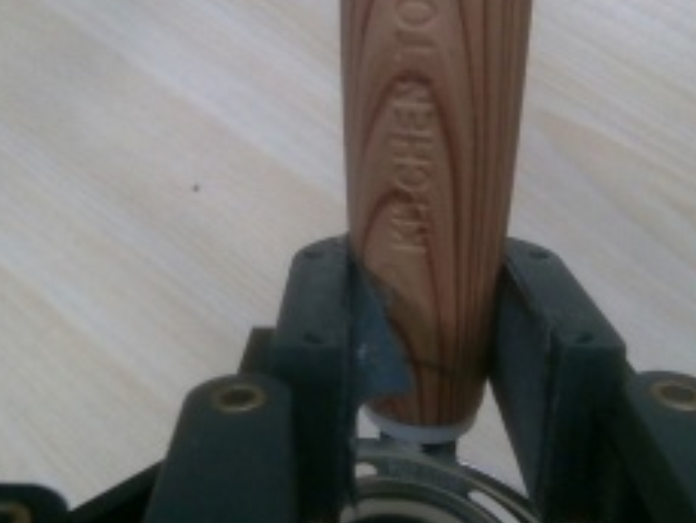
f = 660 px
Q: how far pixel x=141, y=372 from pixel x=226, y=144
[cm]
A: Somewhere around 8.1 cm.
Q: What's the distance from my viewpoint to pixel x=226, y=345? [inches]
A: Estimated at 8.2 in.
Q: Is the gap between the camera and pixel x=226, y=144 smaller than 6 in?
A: Nope.
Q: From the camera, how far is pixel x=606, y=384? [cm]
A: Around 7.5 cm.
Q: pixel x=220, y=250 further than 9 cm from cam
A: Yep.
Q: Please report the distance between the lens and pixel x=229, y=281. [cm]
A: Roughly 21.3 cm from the viewpoint.
